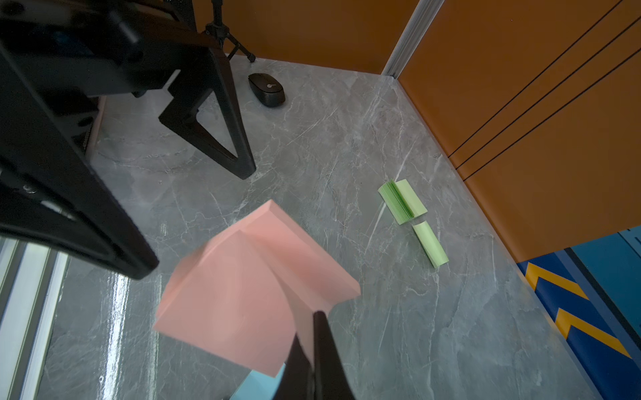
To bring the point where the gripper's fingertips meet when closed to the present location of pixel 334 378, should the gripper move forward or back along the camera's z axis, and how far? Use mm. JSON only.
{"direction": "back", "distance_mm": 34}

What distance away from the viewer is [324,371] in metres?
0.063

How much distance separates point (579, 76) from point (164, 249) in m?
0.698

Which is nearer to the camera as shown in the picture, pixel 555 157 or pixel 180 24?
pixel 180 24

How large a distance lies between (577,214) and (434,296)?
0.975 feet

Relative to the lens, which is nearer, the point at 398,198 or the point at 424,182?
the point at 398,198

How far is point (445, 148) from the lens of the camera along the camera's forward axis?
61.6 cm

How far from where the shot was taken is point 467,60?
0.544 meters

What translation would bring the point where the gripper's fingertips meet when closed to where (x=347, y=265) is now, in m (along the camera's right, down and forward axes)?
(0.052, 0.051, 0.255)

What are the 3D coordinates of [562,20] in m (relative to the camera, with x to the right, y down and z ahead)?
(0.436, -0.286, 0.393)

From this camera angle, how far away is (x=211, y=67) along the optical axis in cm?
14.3

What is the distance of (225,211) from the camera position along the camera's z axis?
339 millimetres

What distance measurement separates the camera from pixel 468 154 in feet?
1.843

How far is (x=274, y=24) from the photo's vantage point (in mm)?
563

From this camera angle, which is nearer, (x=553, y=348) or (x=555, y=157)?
(x=553, y=348)

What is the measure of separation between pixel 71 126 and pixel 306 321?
142 mm

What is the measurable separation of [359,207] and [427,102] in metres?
0.444

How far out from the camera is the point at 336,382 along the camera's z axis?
0.198 feet

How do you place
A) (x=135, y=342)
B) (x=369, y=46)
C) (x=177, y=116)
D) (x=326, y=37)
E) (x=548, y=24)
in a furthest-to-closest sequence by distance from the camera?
(x=369, y=46)
(x=326, y=37)
(x=548, y=24)
(x=135, y=342)
(x=177, y=116)

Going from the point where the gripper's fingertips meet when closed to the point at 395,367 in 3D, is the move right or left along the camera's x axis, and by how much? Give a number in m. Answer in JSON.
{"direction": "right", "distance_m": 0.109}

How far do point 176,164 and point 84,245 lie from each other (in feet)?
1.025

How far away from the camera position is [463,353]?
334 mm

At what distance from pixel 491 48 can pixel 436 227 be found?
1.301ft

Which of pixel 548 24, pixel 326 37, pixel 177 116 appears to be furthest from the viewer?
pixel 326 37

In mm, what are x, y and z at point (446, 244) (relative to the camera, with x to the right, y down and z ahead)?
(256, 88, 432)

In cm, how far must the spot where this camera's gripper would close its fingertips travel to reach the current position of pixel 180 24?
16.3

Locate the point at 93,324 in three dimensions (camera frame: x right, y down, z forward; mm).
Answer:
(-232, 128, 237)
